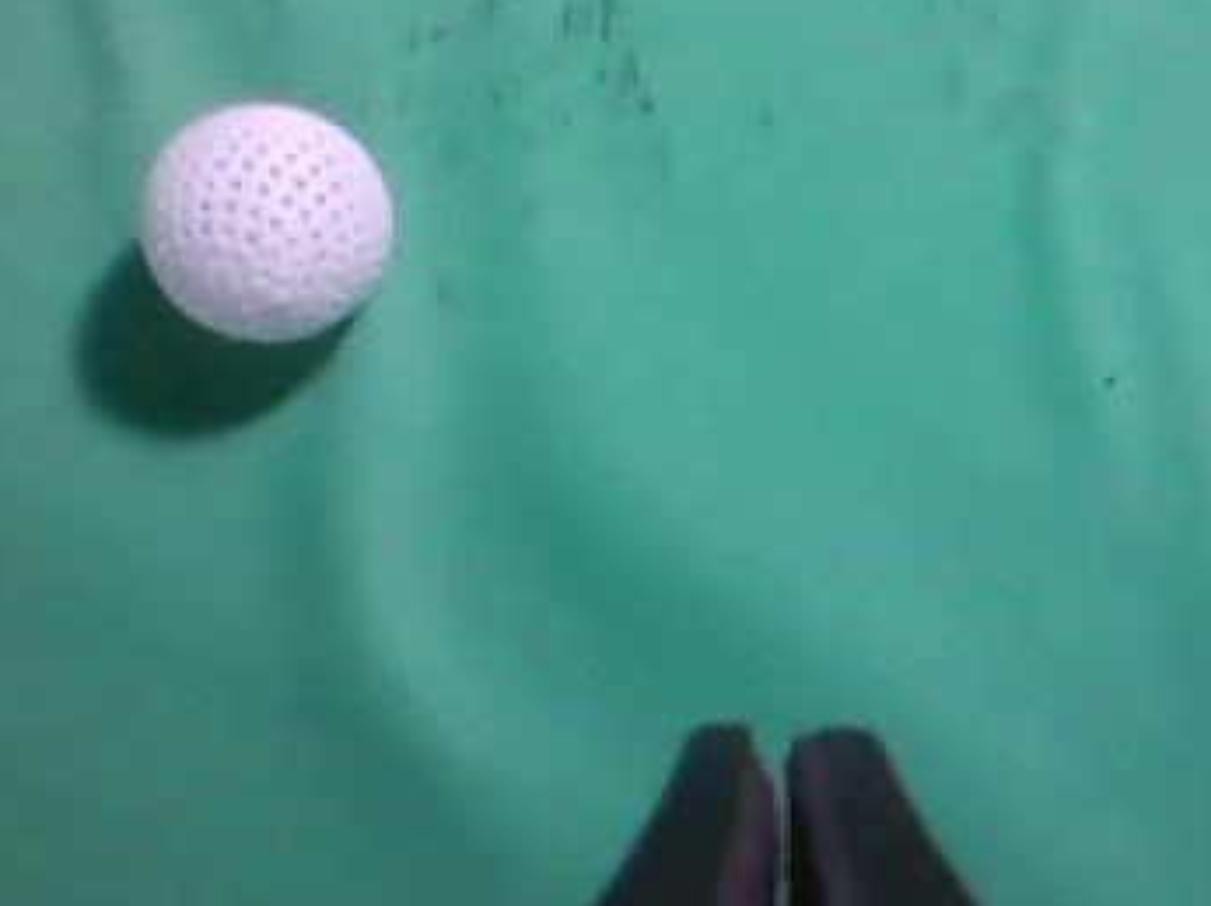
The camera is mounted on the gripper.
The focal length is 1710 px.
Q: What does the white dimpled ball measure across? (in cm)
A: It measures about 4.0cm.
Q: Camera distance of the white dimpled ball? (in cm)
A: It's 27.6cm away.
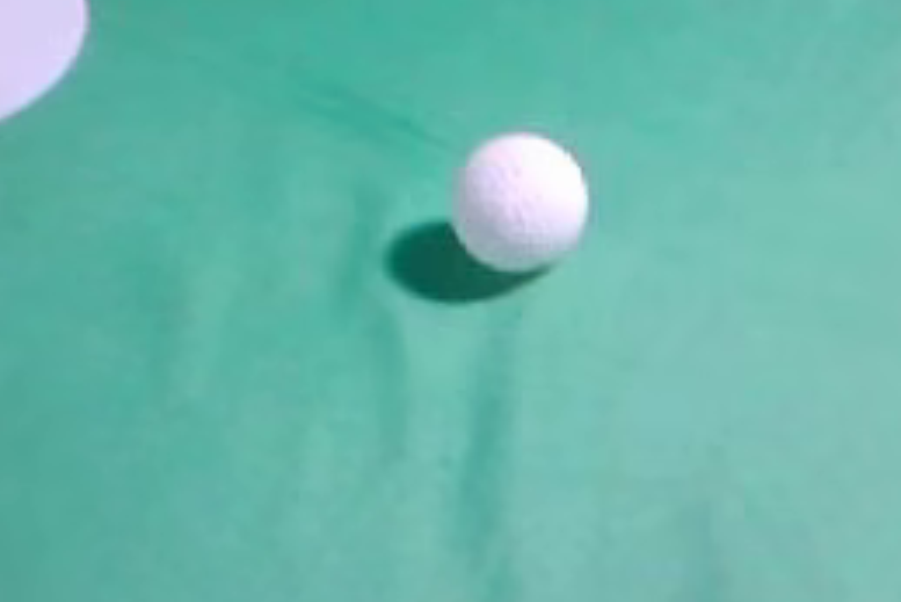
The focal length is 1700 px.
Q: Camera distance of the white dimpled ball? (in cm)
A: It's 49.7cm away.
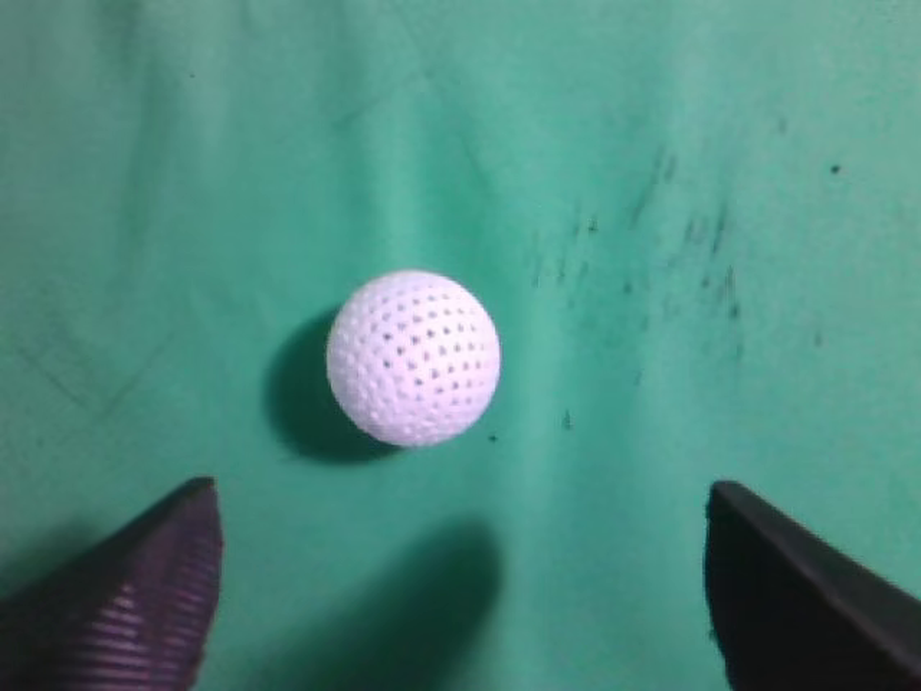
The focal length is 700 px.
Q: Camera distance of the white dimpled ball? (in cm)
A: It's 15.1cm away.
